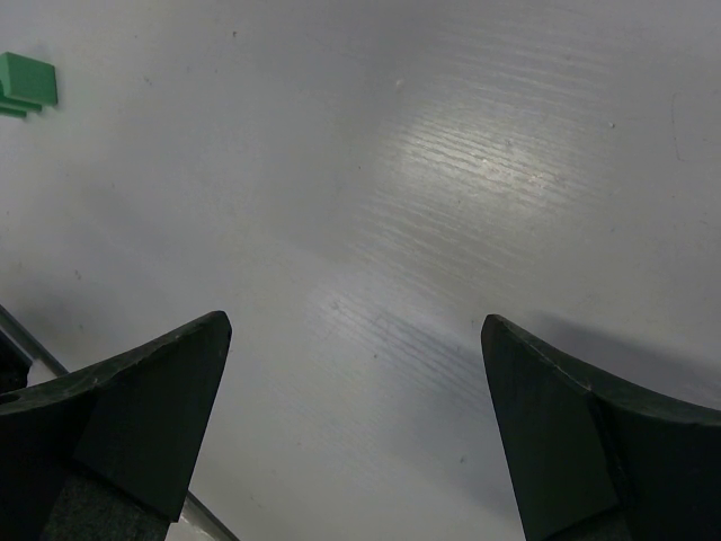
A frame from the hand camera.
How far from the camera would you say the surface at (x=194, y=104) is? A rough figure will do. 26 centimetres
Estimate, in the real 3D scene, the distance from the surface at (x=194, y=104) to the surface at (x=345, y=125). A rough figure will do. 11 centimetres
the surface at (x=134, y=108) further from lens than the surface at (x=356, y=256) yes
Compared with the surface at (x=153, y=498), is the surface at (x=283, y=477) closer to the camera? no
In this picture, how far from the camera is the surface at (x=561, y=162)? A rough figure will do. 17 centimetres
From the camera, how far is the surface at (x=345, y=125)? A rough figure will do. 21 centimetres
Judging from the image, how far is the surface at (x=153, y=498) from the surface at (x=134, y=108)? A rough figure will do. 27 centimetres
